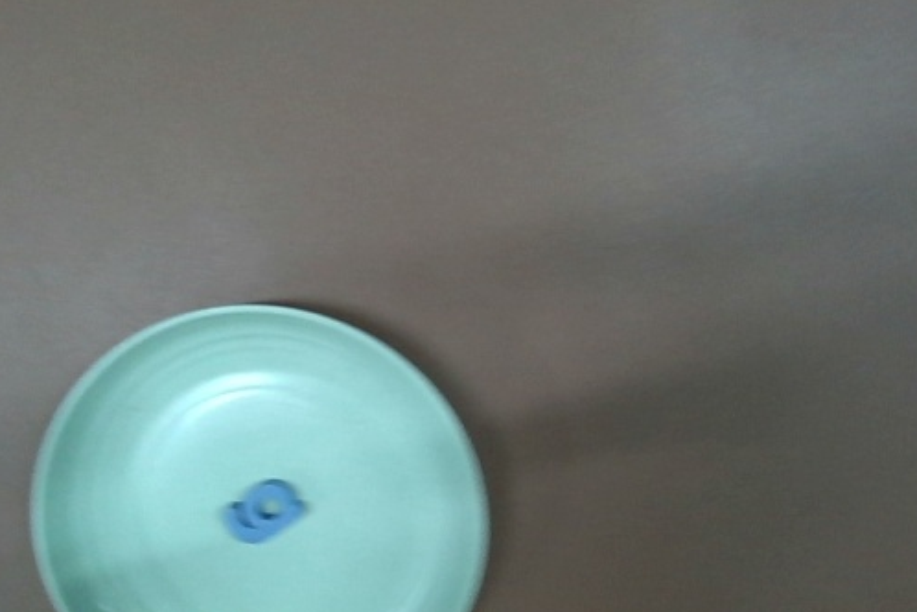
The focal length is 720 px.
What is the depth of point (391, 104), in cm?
31.0
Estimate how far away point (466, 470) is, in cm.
31.3
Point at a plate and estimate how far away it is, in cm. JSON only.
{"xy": [253, 467], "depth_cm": 33.3}
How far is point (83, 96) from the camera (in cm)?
30.7
